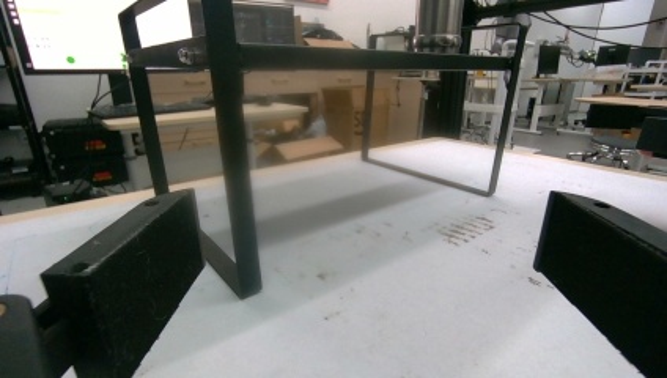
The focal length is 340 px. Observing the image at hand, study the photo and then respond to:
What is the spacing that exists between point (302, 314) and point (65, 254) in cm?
20.3

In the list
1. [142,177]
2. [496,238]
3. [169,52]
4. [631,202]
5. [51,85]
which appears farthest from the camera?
[51,85]

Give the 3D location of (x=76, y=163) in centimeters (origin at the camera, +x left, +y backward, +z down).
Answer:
(132.8, -174.6, -13.6)

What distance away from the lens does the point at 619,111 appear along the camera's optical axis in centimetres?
33.0

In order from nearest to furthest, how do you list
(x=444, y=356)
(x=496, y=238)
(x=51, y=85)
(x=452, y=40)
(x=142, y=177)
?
(x=444, y=356) → (x=496, y=238) → (x=452, y=40) → (x=142, y=177) → (x=51, y=85)

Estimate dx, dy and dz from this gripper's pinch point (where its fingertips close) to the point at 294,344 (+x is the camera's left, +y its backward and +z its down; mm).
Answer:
(30, -68, 75)

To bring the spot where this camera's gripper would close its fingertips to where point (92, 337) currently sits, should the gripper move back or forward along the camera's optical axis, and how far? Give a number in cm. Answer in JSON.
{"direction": "back", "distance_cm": 5.9}

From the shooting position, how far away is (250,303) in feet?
0.697

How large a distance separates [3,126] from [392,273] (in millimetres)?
2878

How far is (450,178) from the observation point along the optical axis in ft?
1.501

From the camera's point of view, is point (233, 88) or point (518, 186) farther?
point (518, 186)

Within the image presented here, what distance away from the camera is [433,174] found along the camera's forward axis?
0.477m

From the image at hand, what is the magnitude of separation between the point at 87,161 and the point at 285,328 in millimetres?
2011

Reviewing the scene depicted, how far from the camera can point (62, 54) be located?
1.273 m

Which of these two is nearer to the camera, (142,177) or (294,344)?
(294,344)

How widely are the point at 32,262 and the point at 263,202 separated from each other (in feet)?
0.643

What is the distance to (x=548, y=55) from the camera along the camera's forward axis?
9.637 feet

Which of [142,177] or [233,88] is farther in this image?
[142,177]

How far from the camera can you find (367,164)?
20.56 inches

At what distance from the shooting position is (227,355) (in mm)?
173

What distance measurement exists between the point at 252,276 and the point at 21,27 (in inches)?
61.59

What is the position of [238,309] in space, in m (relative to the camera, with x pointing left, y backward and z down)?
(0.058, -0.207, 0.073)

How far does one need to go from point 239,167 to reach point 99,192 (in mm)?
1527

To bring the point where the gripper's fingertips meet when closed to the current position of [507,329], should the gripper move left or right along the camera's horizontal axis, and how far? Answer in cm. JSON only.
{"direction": "right", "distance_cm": 8.9}

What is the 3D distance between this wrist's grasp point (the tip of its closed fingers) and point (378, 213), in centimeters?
23.8

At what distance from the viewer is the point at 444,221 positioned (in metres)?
0.330

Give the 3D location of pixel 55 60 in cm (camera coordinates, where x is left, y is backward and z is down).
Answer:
(104.1, -126.8, -48.2)
